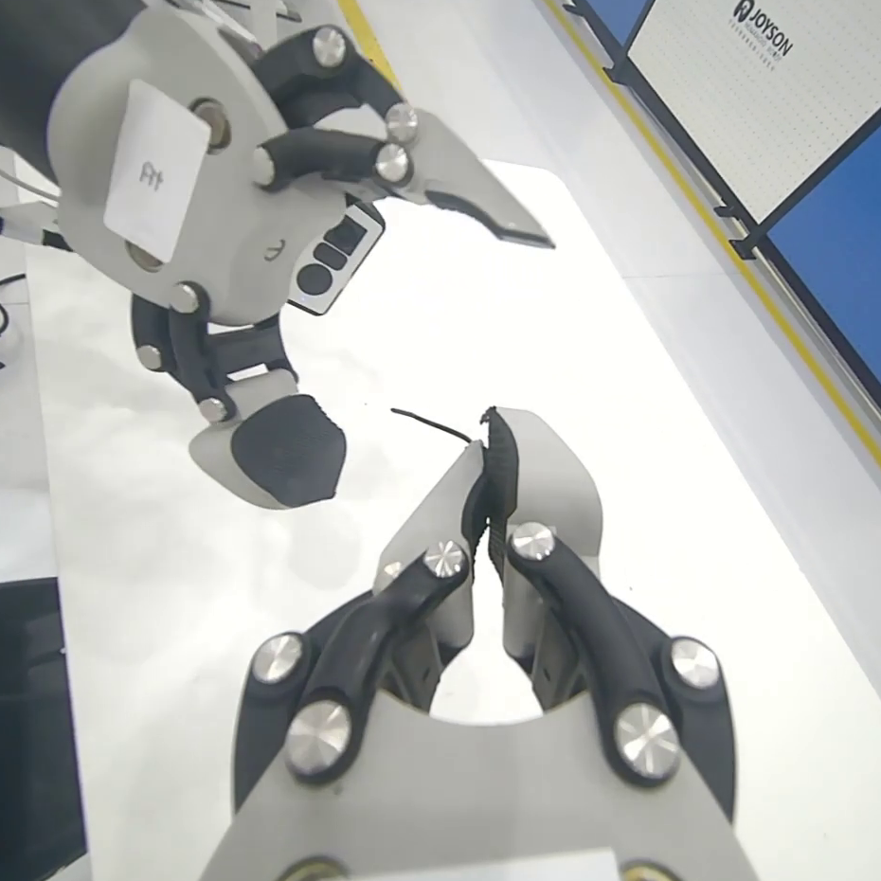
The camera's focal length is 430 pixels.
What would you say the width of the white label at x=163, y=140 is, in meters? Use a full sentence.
Width-wise, the white label at x=163, y=140 comes in at 0.02m.
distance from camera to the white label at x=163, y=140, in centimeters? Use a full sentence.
In this image, the depth of the white label at x=163, y=140 is roughly 11cm.
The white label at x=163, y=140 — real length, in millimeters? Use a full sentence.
The span of the white label at x=163, y=140 along its longest direction is 38mm.
